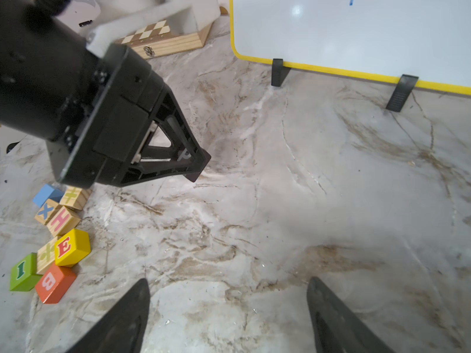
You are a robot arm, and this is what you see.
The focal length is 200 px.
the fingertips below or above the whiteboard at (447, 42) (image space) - Below.
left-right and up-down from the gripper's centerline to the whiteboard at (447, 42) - Right by 18.2 cm / up by 10.7 cm.
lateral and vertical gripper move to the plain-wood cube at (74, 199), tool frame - Left by 20.9 cm / down by 5.8 cm.
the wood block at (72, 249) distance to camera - 22.1 cm.
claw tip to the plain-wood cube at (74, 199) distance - 27.0 cm.
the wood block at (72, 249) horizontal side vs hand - Left.
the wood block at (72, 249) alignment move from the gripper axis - Left by 17.6 cm / down by 8.0 cm.
